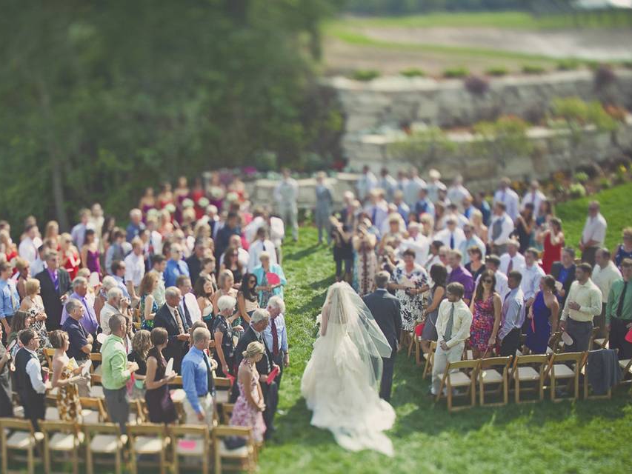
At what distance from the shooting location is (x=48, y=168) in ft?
69.1

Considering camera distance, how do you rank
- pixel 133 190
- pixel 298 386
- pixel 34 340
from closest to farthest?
pixel 34 340, pixel 298 386, pixel 133 190

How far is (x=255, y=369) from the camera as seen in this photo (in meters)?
9.04

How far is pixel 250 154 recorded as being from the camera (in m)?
23.1

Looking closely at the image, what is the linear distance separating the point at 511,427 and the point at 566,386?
138cm

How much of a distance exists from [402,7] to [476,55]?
700 inches

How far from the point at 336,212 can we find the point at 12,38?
11.9 metres

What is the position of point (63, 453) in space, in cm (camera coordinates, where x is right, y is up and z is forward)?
(-281, -241, 872)

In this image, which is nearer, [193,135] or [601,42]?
[193,135]

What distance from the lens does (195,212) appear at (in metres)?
17.0

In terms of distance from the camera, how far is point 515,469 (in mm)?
8840

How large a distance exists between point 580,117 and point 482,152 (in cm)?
345

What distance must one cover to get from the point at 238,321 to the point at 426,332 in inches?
101

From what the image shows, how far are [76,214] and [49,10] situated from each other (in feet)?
24.5

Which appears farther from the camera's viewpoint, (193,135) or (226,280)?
(193,135)

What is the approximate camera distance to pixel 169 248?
1215cm

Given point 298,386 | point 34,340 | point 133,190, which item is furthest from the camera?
point 133,190

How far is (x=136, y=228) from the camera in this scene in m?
14.3

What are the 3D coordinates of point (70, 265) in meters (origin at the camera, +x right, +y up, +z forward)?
(-3.98, -0.46, 12.75)

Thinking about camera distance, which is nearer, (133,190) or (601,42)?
(133,190)

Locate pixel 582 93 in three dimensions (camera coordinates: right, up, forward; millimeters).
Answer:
(8586, 4616, 25558)

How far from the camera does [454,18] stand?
42746mm

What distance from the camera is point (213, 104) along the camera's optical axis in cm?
2350
